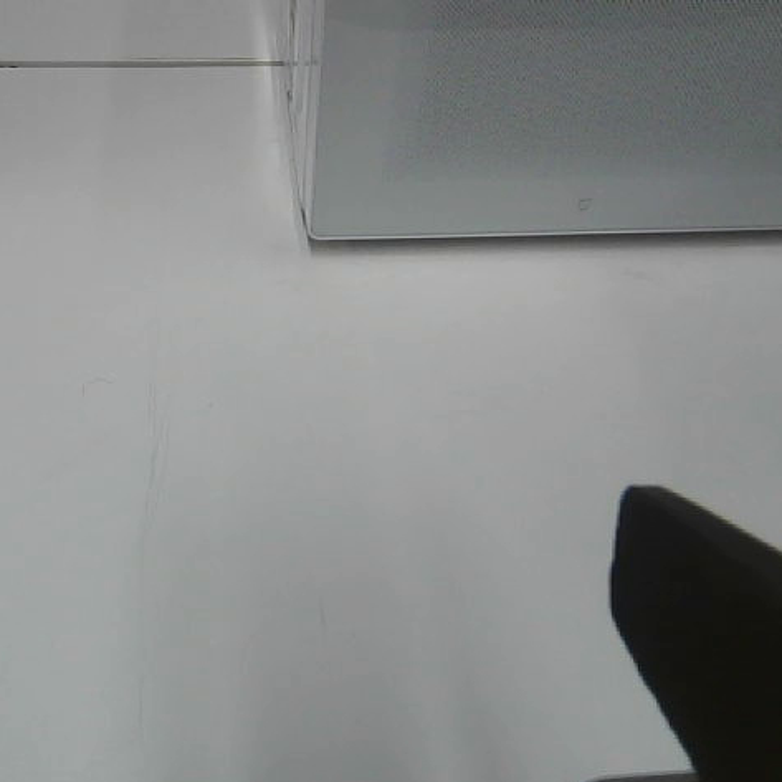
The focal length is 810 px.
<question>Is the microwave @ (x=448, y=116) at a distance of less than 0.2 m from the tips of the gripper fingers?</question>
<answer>no</answer>
